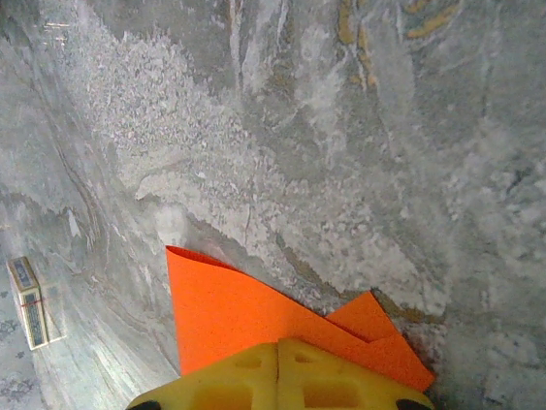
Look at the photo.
**From the camera's viewpoint, is the point at <153, 376> closer in than the point at <295, 39>? True or false?**
False.

**What's the depth of the point at <229, 407> in this frame in centimeters? Leave out the unit.**
7.2

**Could you estimate how far the point at <225, 339> is from the camera in centimeters? Leave out the unit.**
11.3

**please estimate depth for the point at <313, 258>
Use centimeters. Leave out the unit.**
8.1

**Which sits further from the lens, the point at <407, 263> or the point at <103, 12>?**
point at <103, 12>

**Judging from the image, how far is the point at <103, 12> from the point at <153, 376> in centimeters? Leave out the unit.**
15.6

